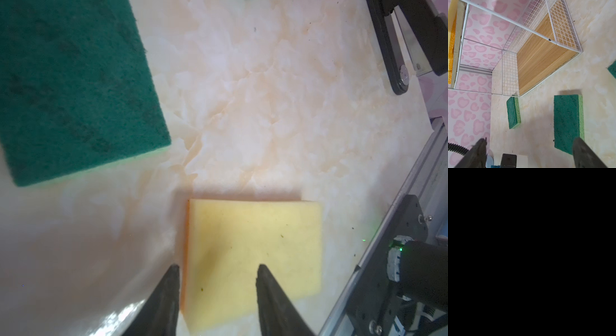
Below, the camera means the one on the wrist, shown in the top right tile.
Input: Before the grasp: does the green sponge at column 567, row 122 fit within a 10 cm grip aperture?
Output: yes
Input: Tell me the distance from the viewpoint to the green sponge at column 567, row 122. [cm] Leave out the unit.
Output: 27.6
